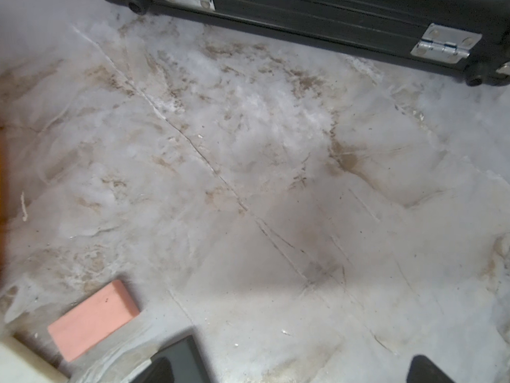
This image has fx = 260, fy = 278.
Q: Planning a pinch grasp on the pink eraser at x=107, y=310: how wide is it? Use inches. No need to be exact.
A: Looks like 1 in.
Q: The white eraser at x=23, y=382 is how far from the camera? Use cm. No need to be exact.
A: It's roughly 15 cm from the lens.
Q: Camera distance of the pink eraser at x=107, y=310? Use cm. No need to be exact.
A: Approximately 16 cm.
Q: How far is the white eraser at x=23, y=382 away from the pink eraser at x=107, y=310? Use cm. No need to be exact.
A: Close to 6 cm.
